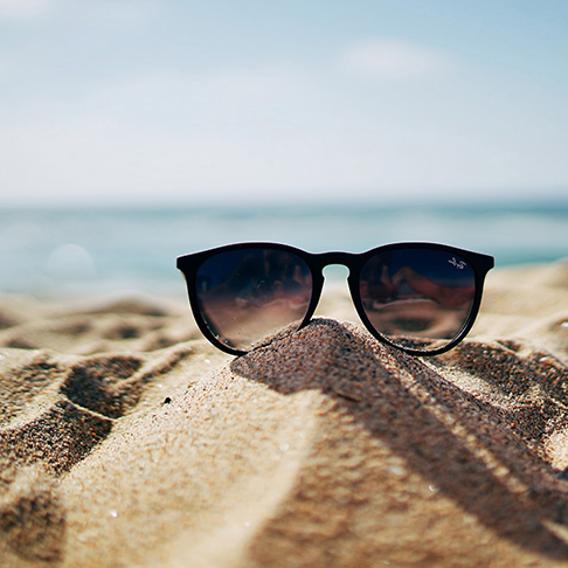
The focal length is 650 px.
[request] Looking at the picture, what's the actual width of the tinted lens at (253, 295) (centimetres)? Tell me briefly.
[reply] Best guess: 5.2 centimetres.
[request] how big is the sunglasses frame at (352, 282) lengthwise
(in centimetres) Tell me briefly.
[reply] 13.5 centimetres or so.
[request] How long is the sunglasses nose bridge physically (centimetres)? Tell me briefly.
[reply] Somewhere around 1.7 centimetres.
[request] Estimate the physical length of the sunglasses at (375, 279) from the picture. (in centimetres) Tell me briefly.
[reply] Around 13.4 centimetres, longest side.
